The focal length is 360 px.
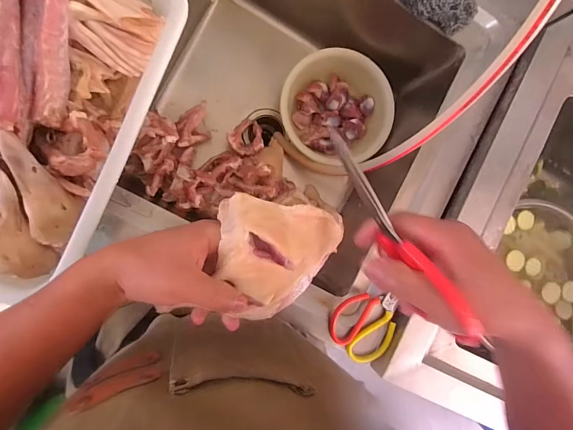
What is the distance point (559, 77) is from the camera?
25.09 inches

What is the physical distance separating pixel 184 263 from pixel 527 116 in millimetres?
626

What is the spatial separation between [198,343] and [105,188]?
22.1 cm

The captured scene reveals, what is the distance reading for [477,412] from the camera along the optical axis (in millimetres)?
530

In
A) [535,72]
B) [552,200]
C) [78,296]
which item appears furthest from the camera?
[552,200]

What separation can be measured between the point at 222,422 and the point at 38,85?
1.341ft

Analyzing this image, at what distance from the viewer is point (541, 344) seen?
26.4cm

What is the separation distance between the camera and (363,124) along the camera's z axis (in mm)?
805

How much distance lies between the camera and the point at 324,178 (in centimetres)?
84.9

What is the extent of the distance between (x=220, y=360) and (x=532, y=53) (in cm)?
71.2

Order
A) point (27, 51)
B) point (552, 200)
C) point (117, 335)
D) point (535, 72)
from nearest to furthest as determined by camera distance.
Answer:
point (27, 51), point (117, 335), point (535, 72), point (552, 200)

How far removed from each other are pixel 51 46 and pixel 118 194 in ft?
0.677

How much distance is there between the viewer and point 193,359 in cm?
30.3

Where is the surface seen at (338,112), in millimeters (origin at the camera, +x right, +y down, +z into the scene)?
(118, -235, 812)

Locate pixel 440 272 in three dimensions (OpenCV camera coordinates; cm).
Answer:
(11.0, 4.1, 25.3)

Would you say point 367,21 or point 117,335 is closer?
point 117,335

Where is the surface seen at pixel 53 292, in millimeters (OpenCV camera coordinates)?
(-173, 58, 264)

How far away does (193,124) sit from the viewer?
77.2 centimetres

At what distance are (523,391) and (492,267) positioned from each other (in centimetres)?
14.4

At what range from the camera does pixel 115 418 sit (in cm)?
23.8

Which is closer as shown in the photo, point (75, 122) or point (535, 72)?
point (75, 122)

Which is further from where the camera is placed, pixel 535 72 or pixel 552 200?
pixel 552 200

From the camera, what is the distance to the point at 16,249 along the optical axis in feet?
1.320
